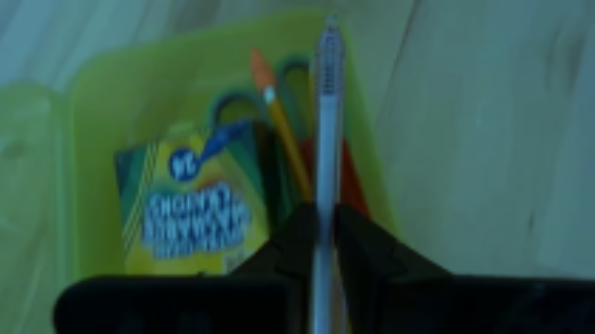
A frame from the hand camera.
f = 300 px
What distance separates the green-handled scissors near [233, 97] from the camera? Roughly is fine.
Maybe 0.17 meters.
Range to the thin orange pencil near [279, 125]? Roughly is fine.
0.14 meters or so.
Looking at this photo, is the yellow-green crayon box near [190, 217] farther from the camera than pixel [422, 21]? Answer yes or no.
no
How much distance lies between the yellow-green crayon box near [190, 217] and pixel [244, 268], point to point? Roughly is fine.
~0.07 meters
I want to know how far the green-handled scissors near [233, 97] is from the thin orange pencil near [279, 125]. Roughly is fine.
approx 0.04 meters
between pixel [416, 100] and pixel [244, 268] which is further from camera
That would be pixel [416, 100].
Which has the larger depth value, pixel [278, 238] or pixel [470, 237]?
I'd go with pixel [470, 237].
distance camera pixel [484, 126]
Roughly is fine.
I'd estimate 0.17 meters.
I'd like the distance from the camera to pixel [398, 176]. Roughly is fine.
Roughly 0.17 meters from the viewpoint.
